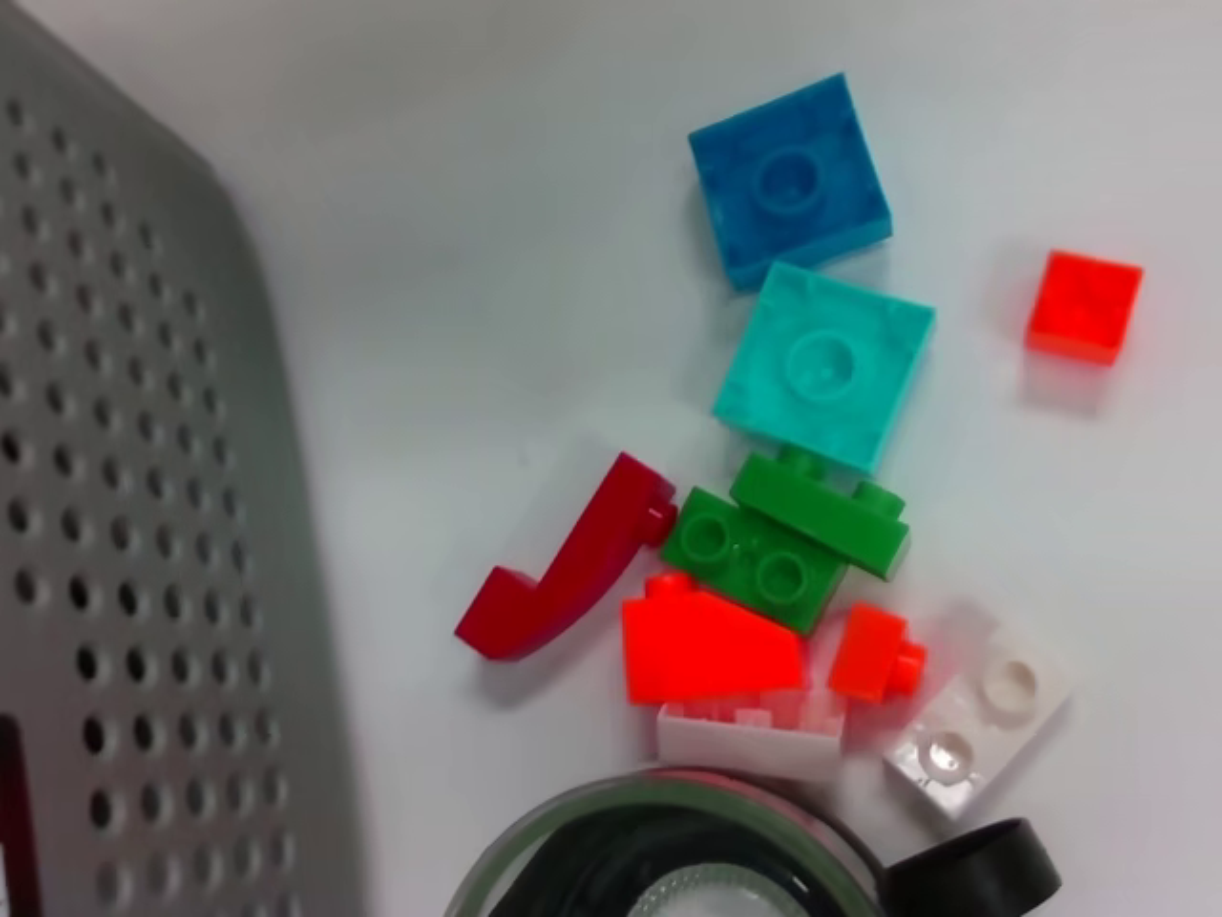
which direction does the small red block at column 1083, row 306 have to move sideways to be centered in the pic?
left
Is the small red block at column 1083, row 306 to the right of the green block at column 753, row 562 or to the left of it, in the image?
right
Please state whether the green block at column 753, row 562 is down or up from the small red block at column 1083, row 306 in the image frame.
down
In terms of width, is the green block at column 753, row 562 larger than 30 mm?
No
